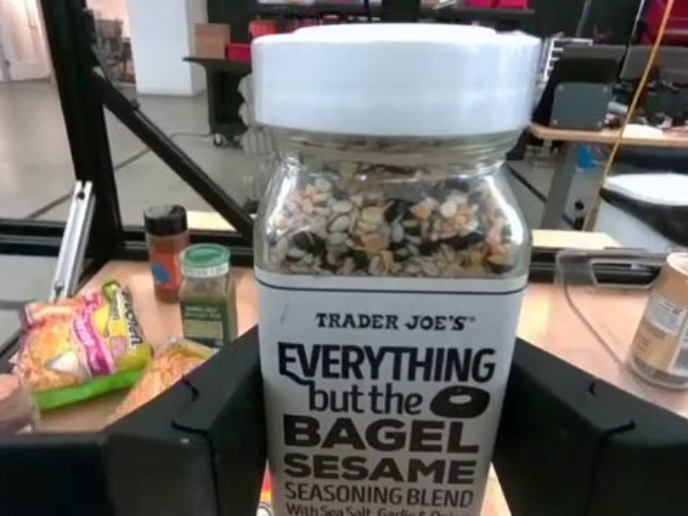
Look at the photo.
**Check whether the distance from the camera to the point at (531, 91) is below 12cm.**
Yep.

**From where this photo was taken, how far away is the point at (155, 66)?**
About 458.5cm.

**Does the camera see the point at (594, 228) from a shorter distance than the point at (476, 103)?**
Nope.

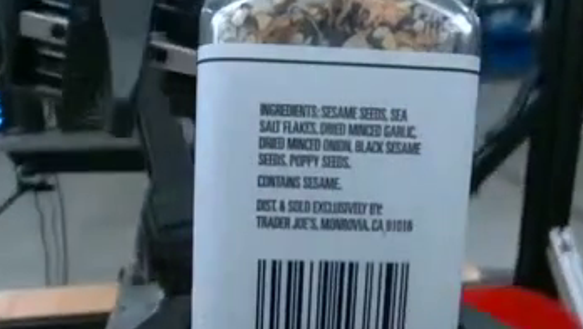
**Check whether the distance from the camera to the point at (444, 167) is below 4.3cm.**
Nope.

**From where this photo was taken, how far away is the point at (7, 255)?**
About 272.6cm.

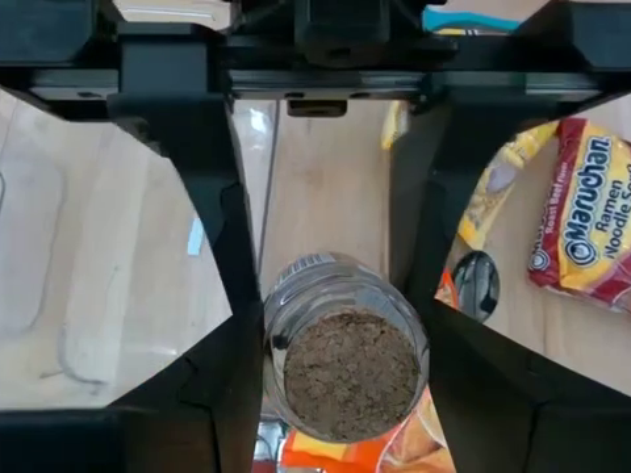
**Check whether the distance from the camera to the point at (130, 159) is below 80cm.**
Yep.

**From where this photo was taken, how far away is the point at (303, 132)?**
About 34.4cm.

